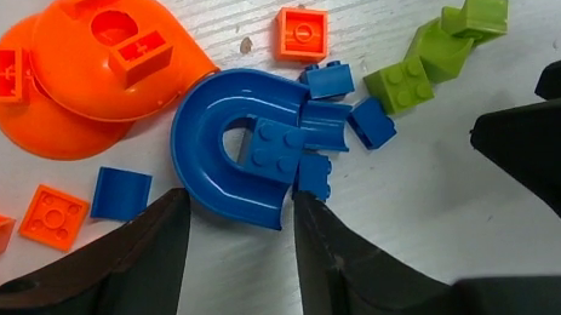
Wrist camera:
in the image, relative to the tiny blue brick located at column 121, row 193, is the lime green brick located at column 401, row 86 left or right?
right

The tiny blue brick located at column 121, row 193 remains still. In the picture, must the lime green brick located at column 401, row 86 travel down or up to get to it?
down

